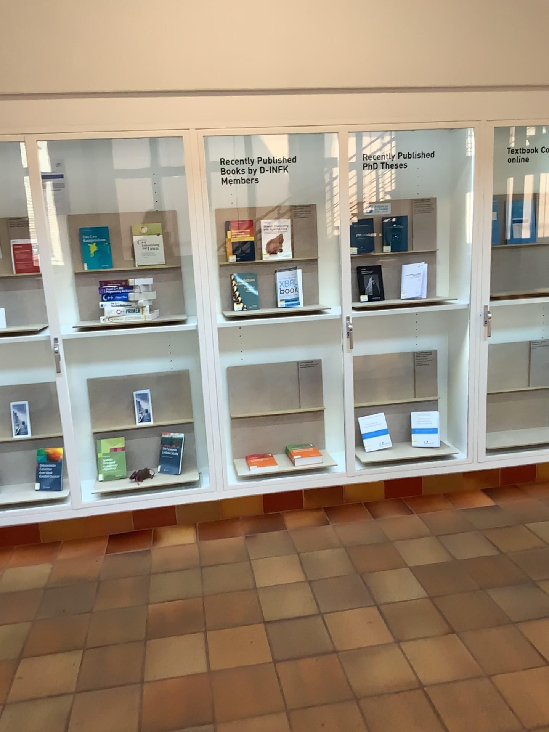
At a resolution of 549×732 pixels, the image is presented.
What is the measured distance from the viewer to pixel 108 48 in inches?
116

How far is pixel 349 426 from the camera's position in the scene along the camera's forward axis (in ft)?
12.6

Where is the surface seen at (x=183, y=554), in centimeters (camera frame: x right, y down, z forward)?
(-47, 102, 316)

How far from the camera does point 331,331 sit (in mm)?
3859

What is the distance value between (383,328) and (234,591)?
1879mm

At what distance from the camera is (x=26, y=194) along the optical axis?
11.1 ft

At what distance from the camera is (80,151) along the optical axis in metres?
3.40

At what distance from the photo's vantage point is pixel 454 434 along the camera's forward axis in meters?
3.95

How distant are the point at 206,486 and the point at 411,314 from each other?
64.3 inches

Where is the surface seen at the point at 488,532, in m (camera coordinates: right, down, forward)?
(1.14, 0.92, 3.21)

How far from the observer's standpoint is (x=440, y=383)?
398cm

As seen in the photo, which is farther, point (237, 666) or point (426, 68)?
point (426, 68)

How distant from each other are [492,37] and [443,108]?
434 mm

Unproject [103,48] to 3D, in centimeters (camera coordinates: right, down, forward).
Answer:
(-82, -149, 294)

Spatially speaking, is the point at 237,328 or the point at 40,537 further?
the point at 237,328

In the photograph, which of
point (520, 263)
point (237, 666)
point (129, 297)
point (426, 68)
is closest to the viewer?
point (237, 666)

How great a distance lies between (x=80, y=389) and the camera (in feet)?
11.2

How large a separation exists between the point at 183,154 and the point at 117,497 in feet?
6.32

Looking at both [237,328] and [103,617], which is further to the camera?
[237,328]

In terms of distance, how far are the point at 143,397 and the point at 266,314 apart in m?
0.92

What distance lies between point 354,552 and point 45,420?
1.93 meters

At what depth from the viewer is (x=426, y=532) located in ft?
10.6

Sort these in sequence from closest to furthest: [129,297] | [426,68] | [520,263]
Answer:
[426,68] → [129,297] → [520,263]
